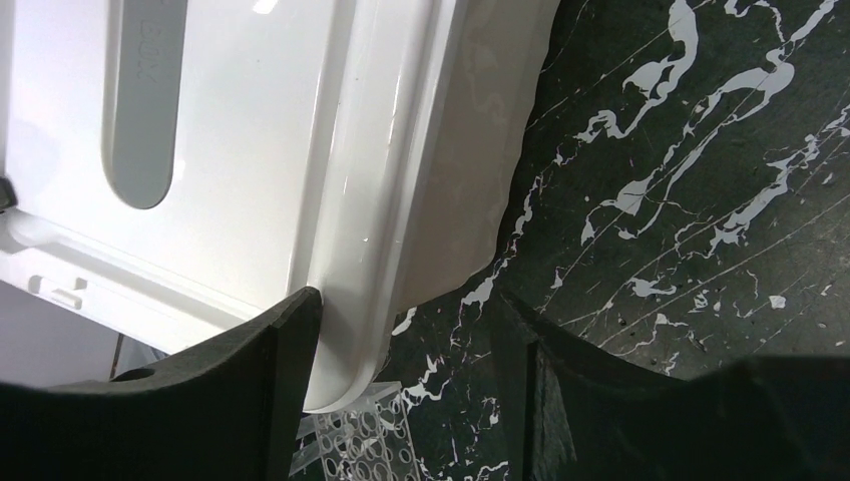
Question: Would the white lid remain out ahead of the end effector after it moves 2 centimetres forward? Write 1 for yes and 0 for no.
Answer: 1

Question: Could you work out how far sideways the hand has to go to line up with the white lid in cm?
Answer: 9 centimetres left.

